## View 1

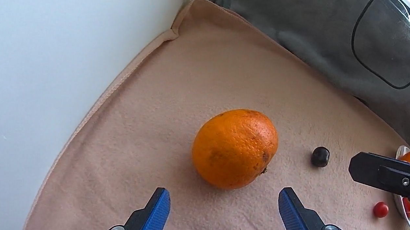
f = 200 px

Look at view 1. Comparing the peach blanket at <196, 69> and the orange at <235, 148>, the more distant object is the peach blanket.
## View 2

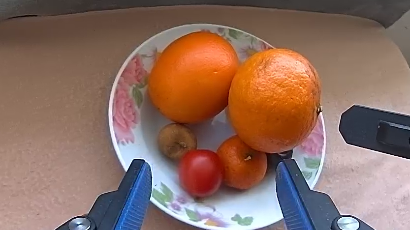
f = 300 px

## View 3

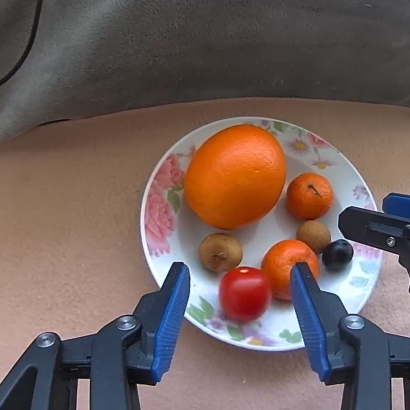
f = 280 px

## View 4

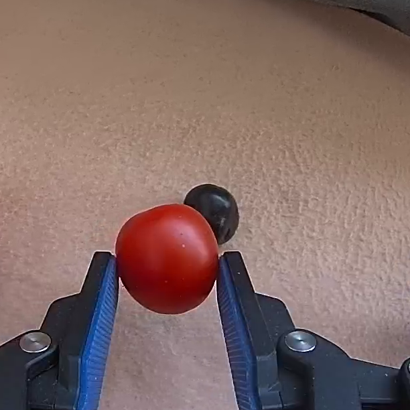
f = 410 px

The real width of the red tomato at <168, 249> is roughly 29 mm.
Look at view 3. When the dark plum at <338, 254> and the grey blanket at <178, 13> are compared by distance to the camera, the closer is the grey blanket.
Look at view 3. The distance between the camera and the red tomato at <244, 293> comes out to 158 mm.
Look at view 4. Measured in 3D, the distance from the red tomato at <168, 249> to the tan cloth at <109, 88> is 102 mm.
